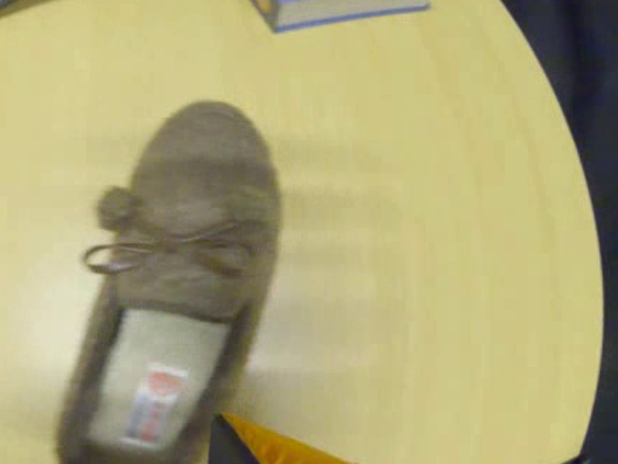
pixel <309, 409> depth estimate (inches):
10
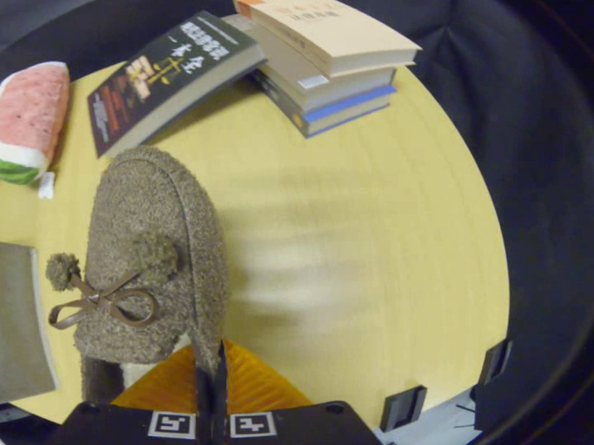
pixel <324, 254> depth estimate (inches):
12
